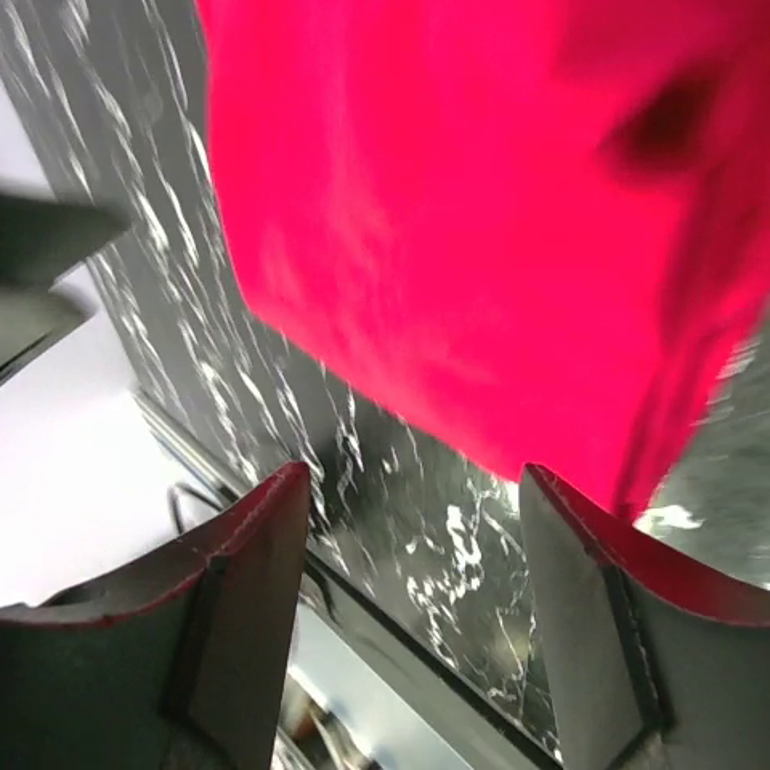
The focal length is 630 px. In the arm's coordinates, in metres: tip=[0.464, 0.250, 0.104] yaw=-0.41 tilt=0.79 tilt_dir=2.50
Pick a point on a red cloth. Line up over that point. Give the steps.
Red cloth: at (522, 212)
Where the gripper would land: (587, 341)
Error right in the picture ≈ -0.027 m
Error up in the picture ≈ 0.033 m
Picture right, in the arm's axes = (cos(yaw), sin(yaw)) = (cos(-0.41), sin(-0.41)) = (0.917, -0.399)
Picture up, in the arm's axes = (-sin(yaw), cos(yaw)) = (0.399, 0.917)
Move = error right × picture right + error up × picture up = -0.027 × (0.917, -0.399) + 0.033 × (0.399, 0.917) = (-0.012, 0.041) m
Goal = tip + move = (0.464, 0.250) + (-0.012, 0.041) = (0.452, 0.291) m
Distance to move = √((-0.012)² + 0.041²) = 0.043 m
Already lined up (within 0.02 m)? 0.043 ≥ 0.02, so no
